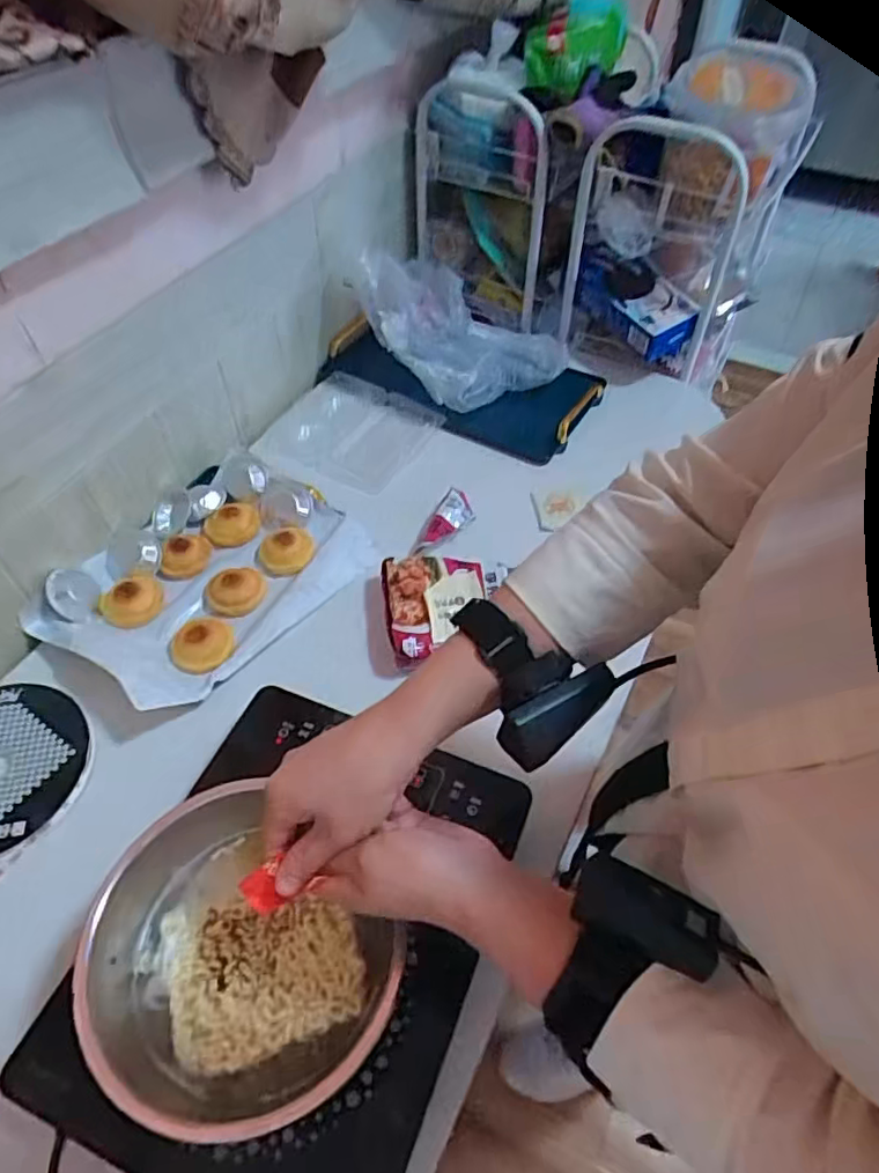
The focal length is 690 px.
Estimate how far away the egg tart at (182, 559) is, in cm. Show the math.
Edges: (161, 556), (211, 556)
Actual span ≈ 5.9 cm
Span in the image = 211 − 161 = 50 px
Depth = focal length × actual span ÷ span in the image = 690 × 5.9 ÷ 50 = 81.4 cm
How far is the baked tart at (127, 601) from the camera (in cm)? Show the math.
Edges: (98, 602), (164, 602)
Actual span ≈ 7.5 cm
Span in the image = 164 − 98 = 66 px
Depth = focal length × actual span ÷ span in the image = 690 × 7.5 ÷ 66 = 78.4 cm
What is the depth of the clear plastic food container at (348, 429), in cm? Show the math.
Edges: (254, 451), (441, 422)
Actual span ≈ 26.8 cm
Span in the image = √((441 − 254)² + (451 − 422)²) = 189 px
Depth = focal length × actual span ÷ span in the image = 690 × 26.8 ÷ 189 = 97.8 cm
